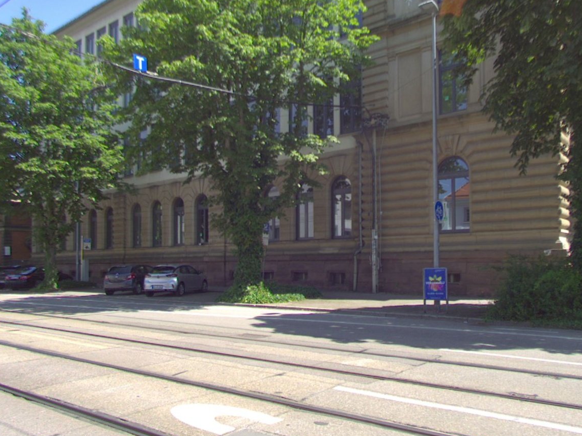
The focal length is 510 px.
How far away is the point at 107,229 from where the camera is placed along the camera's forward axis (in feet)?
123

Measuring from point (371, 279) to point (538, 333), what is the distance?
11.4 m

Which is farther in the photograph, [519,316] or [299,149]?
[299,149]

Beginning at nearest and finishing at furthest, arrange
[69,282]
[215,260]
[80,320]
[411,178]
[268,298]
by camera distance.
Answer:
[80,320] → [268,298] → [411,178] → [215,260] → [69,282]

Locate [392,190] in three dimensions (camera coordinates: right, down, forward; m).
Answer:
(4.39, -1.16, 21.70)

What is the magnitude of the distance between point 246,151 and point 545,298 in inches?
421

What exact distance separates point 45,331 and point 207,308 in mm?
6858

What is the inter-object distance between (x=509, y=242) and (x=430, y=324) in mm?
7576

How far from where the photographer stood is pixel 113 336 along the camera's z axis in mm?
10686

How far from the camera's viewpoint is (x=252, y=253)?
1940cm

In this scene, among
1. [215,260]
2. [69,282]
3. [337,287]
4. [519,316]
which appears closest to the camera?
[519,316]

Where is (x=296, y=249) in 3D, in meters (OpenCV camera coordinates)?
(0.27, 1.53, 25.41)

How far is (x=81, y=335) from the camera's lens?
10965mm

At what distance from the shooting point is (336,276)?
943 inches

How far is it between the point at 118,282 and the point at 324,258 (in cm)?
978

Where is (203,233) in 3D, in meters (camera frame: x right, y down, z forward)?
(-5.89, 1.05, 34.68)

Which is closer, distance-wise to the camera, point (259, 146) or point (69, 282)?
point (259, 146)

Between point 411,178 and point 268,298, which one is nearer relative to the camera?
point 268,298

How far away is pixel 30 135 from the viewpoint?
30.2m

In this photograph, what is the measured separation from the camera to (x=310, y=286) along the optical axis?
24.3 m

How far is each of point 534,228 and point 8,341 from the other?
16.3m

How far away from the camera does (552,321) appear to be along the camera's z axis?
11.5 meters

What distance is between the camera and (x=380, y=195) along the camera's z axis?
21.8 metres
